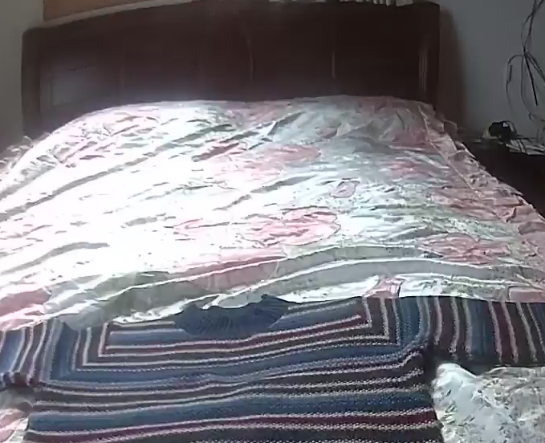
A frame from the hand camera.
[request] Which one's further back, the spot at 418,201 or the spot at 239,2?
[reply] spot at 239,2
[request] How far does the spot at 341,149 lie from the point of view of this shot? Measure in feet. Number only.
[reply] 5.0
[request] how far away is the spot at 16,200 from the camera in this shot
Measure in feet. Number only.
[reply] 4.3
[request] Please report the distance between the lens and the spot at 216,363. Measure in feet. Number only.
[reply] 2.2
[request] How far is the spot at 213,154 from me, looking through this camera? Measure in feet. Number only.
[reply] 5.1
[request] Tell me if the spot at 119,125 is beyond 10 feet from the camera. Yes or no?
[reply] No
